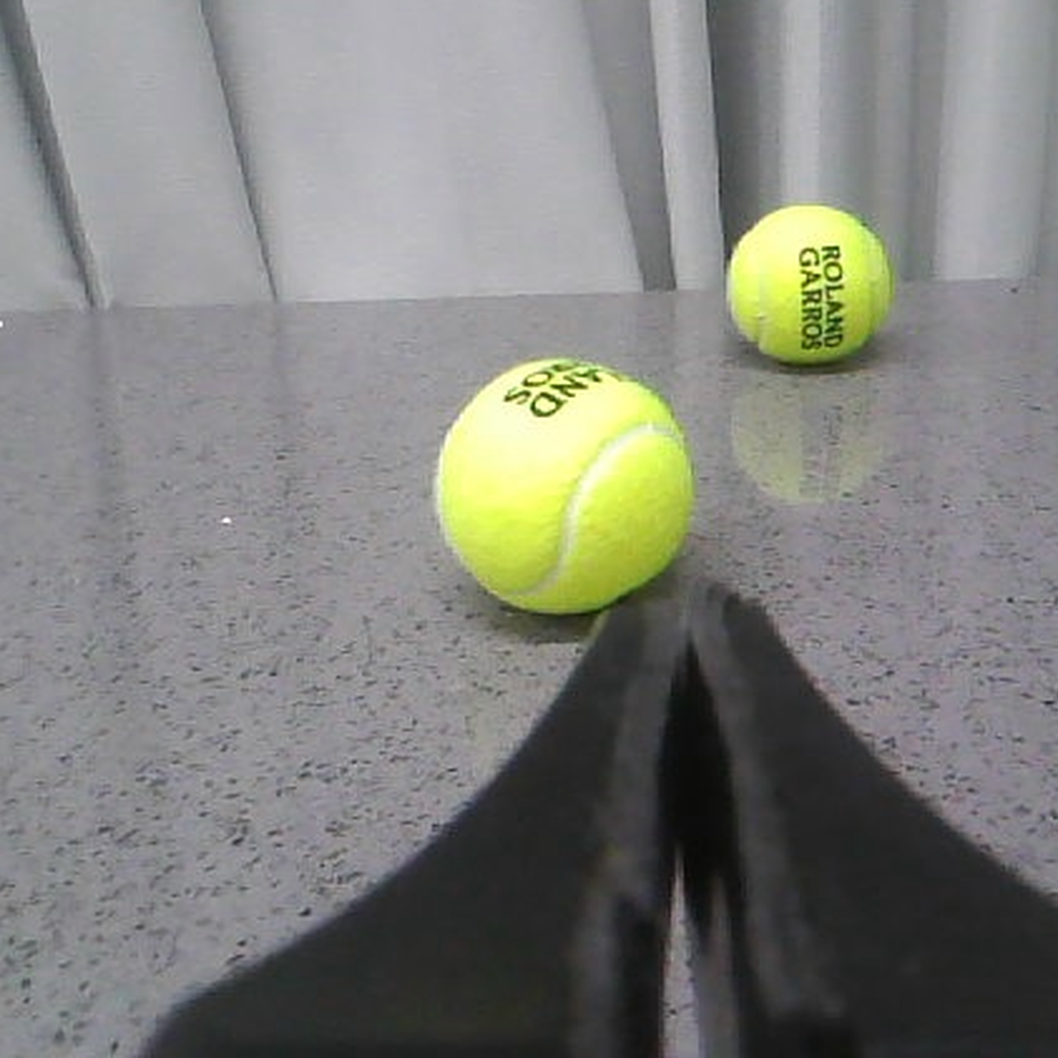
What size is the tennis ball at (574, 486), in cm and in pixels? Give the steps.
Actual span ~ 6.6 cm
Endpoints: (436, 486), (692, 486)
Apparent span = 692 - 436 = 256 px
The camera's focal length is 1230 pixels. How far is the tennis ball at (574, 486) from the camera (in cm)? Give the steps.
Distance from the camera = focal length * actual span / apparent span = 1230 * 6.6 / 256 = 31.7 cm
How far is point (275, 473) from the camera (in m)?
0.440
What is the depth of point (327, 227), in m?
0.655
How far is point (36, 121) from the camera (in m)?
0.636
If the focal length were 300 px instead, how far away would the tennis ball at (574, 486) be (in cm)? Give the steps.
Distance from the camera = focal length * actual span / apparent span = 300 * 6.6 / 256 = 7.7 cm
